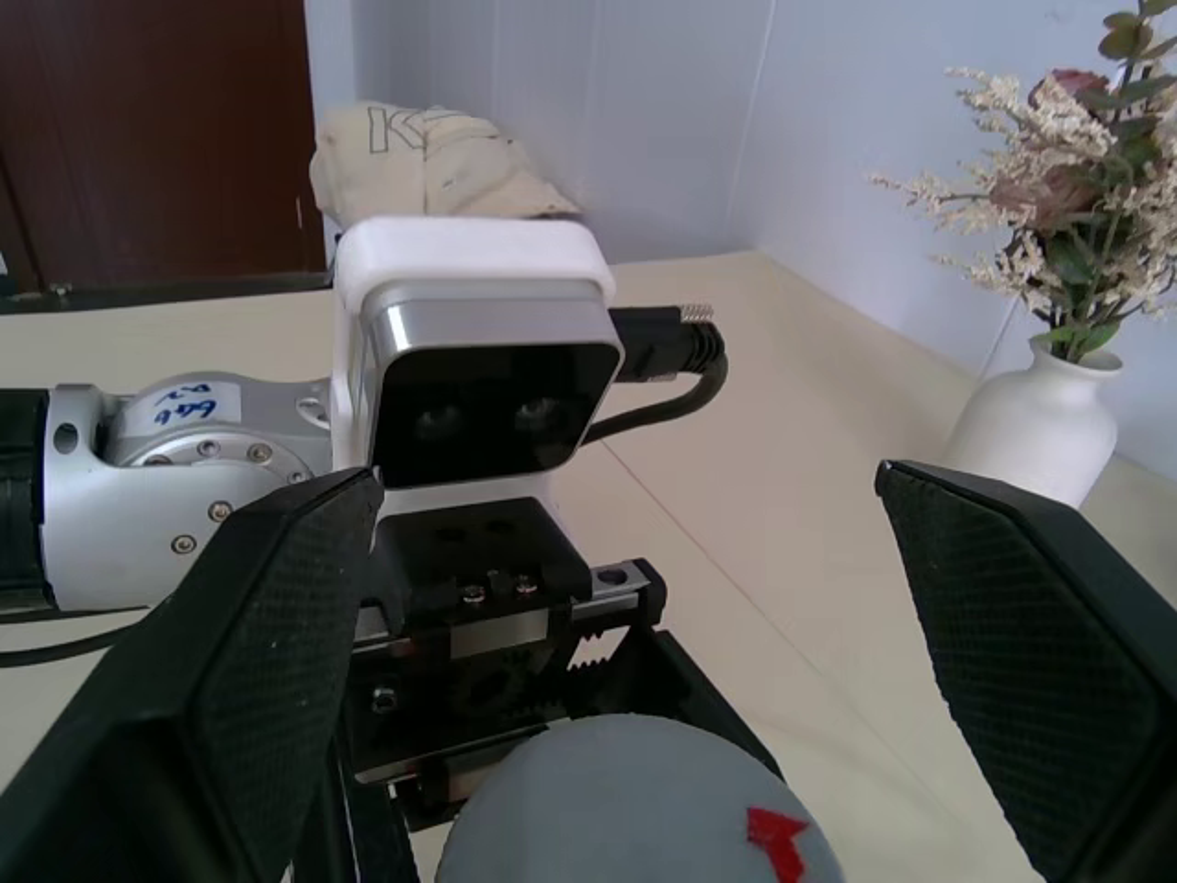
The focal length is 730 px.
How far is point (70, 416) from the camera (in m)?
0.174
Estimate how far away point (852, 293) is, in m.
0.797
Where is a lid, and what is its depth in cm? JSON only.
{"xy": [615, 810], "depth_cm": 8.2}
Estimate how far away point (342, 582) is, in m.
0.086
